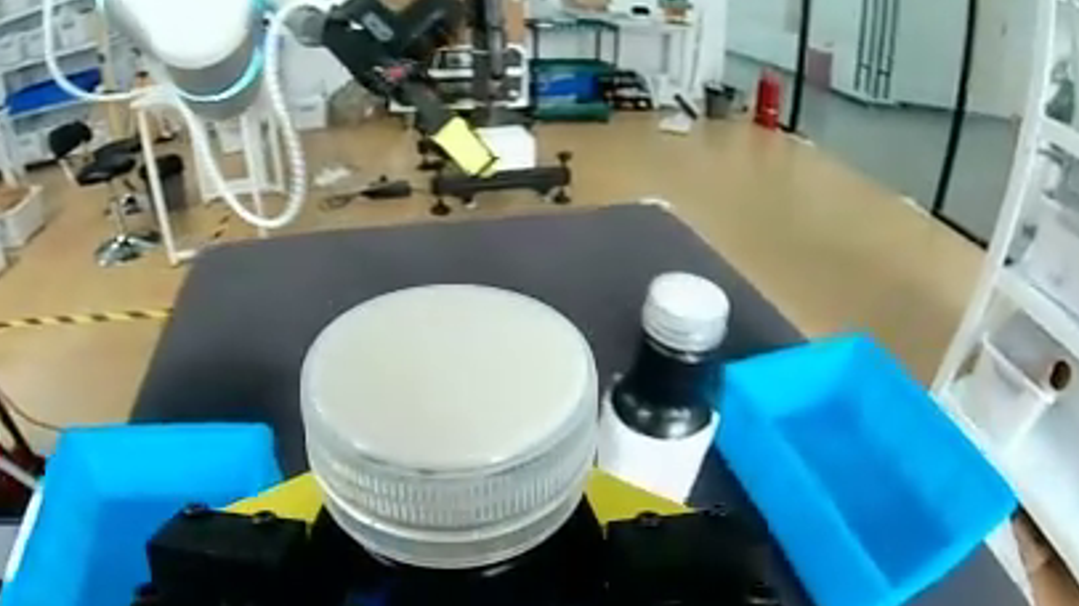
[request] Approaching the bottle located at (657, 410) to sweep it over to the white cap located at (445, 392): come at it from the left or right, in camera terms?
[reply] right
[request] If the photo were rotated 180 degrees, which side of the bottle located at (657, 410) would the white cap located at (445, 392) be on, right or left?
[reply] right
